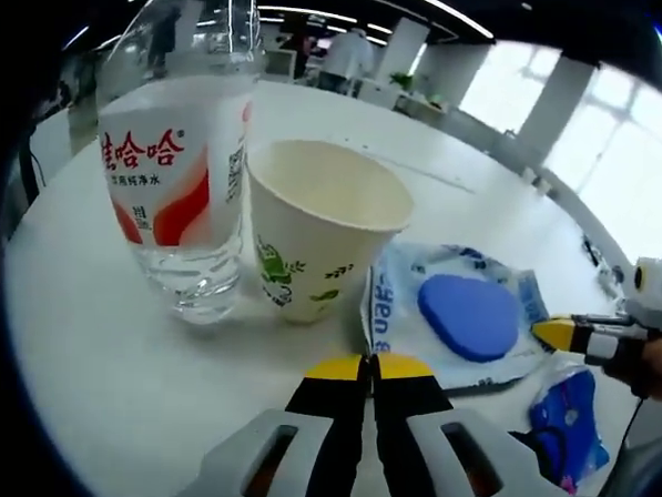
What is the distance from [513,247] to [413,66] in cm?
571.0

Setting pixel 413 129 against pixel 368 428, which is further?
pixel 413 129

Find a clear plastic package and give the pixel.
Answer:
(573, 418)

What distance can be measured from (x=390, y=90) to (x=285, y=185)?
307.9 centimetres

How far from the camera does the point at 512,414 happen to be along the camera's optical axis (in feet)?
0.33

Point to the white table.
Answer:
(116, 358)

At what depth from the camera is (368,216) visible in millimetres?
117

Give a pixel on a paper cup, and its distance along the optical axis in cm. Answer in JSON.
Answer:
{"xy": [323, 231], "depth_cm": 7.4}

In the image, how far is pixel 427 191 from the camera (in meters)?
0.31

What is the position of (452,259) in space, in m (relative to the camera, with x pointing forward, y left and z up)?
(0.191, -0.109, -0.009)

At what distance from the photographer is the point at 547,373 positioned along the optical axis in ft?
0.42

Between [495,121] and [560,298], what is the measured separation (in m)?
3.65

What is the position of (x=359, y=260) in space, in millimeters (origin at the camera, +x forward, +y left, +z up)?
(89, -11, -4)

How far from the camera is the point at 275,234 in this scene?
8.3 centimetres

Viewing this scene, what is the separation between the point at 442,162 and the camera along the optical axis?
44.8 cm

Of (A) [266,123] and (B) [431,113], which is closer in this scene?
(A) [266,123]

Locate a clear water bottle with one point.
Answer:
[183, 148]

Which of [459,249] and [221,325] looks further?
[459,249]

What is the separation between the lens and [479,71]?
267.4cm

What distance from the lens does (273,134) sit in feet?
1.01

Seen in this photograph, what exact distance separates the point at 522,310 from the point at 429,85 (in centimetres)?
587.3
